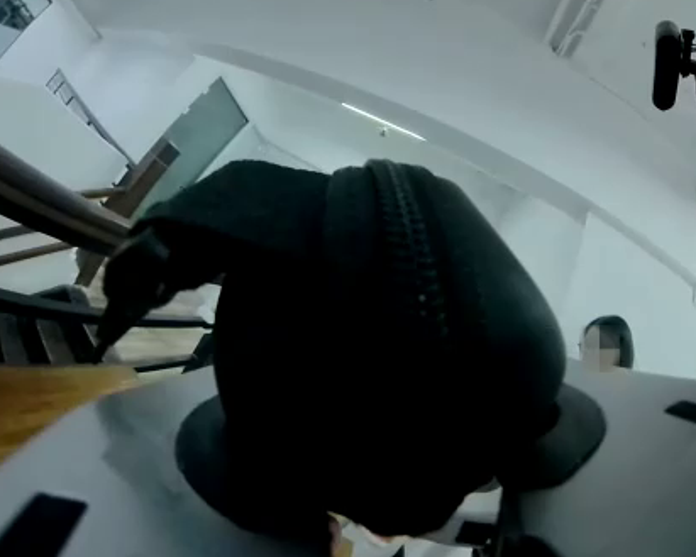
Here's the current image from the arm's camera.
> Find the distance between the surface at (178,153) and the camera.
5.2 ft.
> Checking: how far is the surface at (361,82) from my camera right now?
3.9 ft.
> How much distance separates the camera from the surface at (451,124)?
3.6 ft.
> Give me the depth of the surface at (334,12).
4.3 ft.
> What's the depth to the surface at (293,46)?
4.3 ft.
